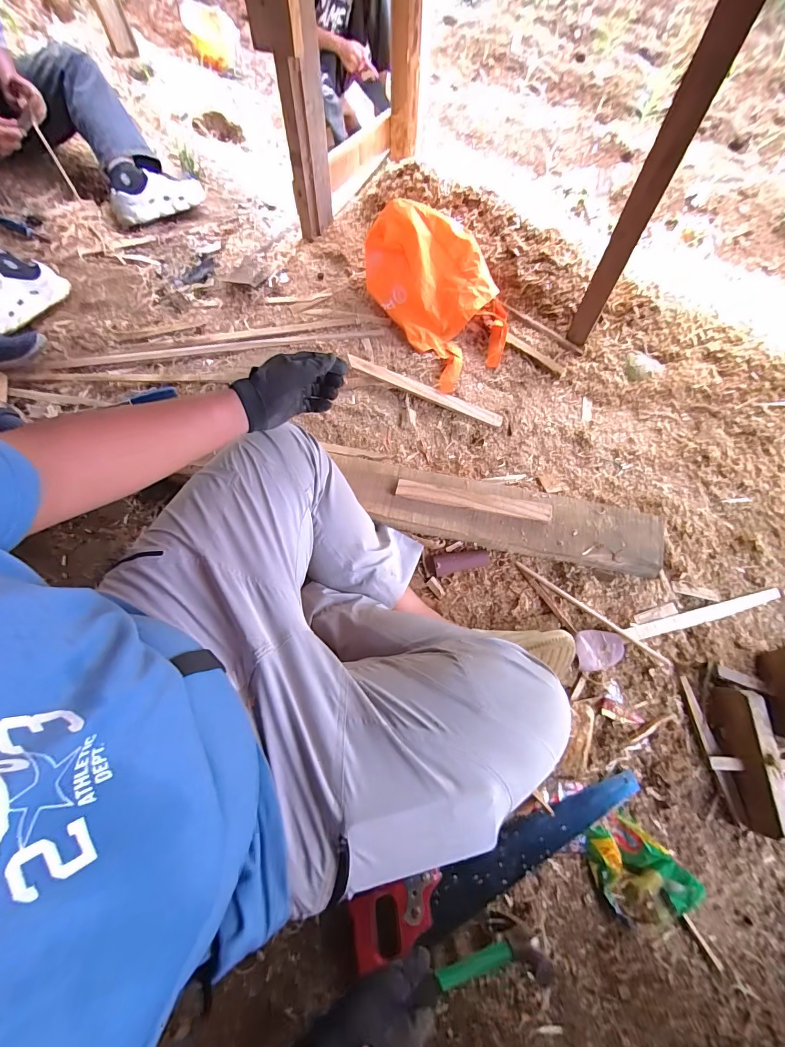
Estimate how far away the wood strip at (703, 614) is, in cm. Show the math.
Edge pixels: (627, 636), (781, 594)
Physical size ≈ 28.8 cm
Size in the image = √((781 − 627)² + (636 − 594)²) = 160 px
Focal length ≈ 380 px
Depth = focal length × physical size ÷ size in the image = 380 × 28.8 ÷ 160 = 68.4 cm
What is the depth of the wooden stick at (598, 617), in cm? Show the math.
Edge pixels: (515, 561), (673, 668)
Physical size ≈ 34.6 cm
Size in the image = √((673 − 515)² + (668 − 561)²) = 191 px
Depth = focal length × physical size ÷ size in the image = 380 × 34.6 ÷ 191 = 68.8 cm
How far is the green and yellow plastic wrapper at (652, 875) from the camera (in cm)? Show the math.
Edge pixels: (589, 830), (679, 919)
Physical size ≈ 18.1 cm
Size in the image = √((679 − 589)² + (919 − 830)²) = 127 px
Depth = focal length × physical size ÷ size in the image = 380 × 18.1 ÷ 127 = 54.2 cm
